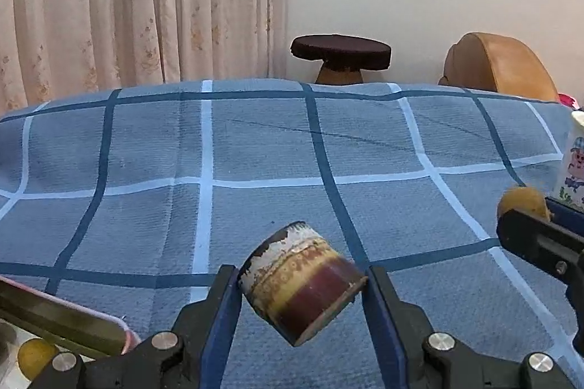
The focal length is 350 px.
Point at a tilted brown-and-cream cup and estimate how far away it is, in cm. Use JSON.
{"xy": [300, 289], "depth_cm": 9.8}
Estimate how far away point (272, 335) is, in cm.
17.2
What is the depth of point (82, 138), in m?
0.300
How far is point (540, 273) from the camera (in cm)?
20.8
